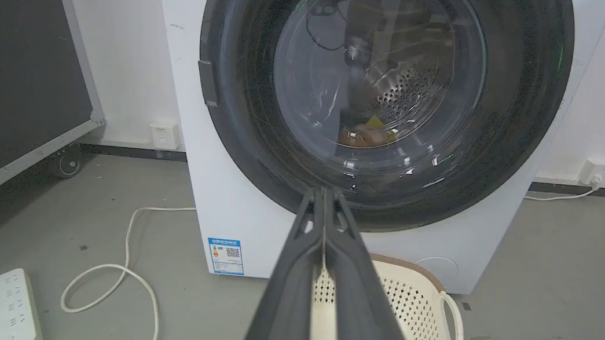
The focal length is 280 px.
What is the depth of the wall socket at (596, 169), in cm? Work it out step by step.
Physical span ≈ 10.5 cm
Edges: (589, 185), (602, 160)
Span in pixels = √((602 - 589)² + (185 - 160)²) = 28 px
Depth = focal length · physical span / span in pixels = 280 · 10.5 / 28 = 105.0 cm
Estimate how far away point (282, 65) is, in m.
0.427
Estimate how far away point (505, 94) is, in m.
0.390
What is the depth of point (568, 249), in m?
0.852
